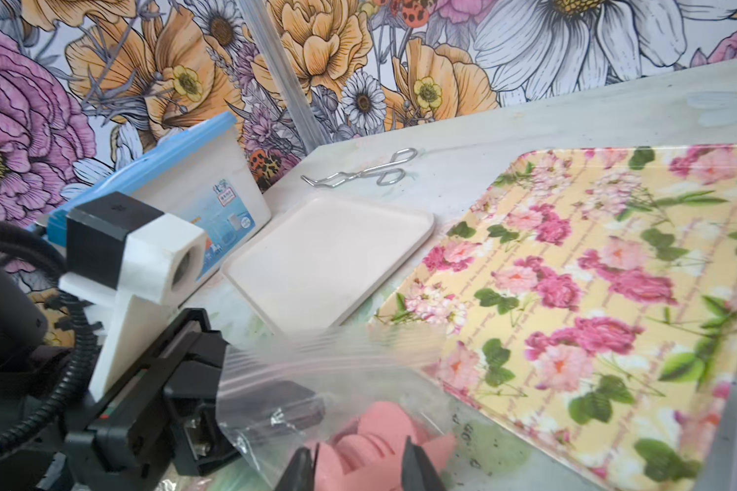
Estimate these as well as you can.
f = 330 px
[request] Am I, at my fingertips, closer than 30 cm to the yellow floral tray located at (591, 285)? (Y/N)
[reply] Y
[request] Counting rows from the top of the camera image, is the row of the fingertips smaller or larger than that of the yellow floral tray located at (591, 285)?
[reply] larger
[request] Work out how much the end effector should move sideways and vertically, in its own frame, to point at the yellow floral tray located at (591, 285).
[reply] right by 17.1 cm, down by 3.1 cm
